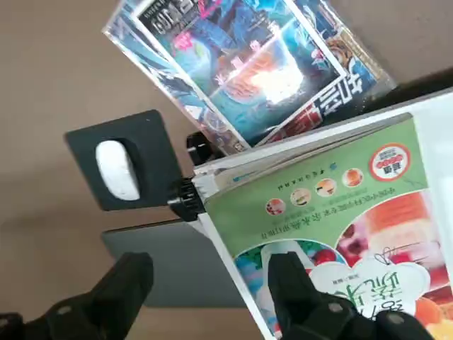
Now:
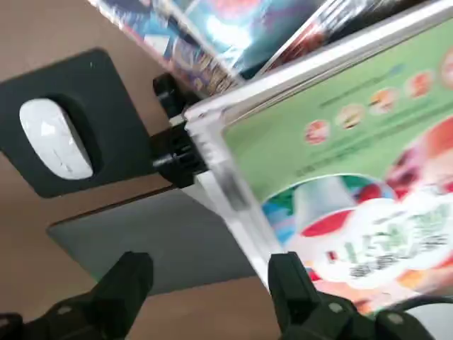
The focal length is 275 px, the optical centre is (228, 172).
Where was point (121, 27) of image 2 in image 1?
[170, 98]
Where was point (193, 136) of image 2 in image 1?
[196, 187]
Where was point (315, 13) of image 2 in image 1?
[310, 100]
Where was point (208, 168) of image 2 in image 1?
[206, 210]
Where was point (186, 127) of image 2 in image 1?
[192, 180]
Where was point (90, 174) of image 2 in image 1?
[137, 198]
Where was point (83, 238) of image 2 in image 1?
[126, 247]
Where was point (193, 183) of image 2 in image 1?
[196, 219]
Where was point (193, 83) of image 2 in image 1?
[217, 141]
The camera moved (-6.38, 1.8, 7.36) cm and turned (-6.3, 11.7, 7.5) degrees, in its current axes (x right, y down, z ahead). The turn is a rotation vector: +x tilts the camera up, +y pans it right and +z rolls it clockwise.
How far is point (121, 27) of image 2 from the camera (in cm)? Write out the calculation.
Match in image 1: (170, 98)
Lens distortion: small
Corrected for the turn = (170, 98) rotated by (6.3, -11.7, -7.5) degrees = (92, 71)
Parallax in y = 71 - 27 = 44 px
Pixels from centre = 71 - 172 = -101 px
Depth = (focal length * move down - pixels from centre * move ahead) / parallax = (275 * 1.8 - (-101) * 7.36) / 44 = (495 - (-743.36)) / 44 = 1238.36 / 44 = 28.1 cm
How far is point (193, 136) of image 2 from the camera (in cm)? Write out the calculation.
Match in image 1: (196, 187)
Lens distortion: small
Corrected for the turn = (196, 187) rotated by (6.3, -11.7, -7.5) degrees = (137, 165)
Parallax in x = 137 - 193 = -56 px
Pixels from centre = 137 - 228 = -91 px
Depth = (focal length * move right - pixels from centre * move ahead) / parallax = (275 * (-6.38) - (-91) * 7.36) / (-56) = (-1754.5 - (-669.76)) / (-56) = -1084.74 / (-56) = 19.4 cm
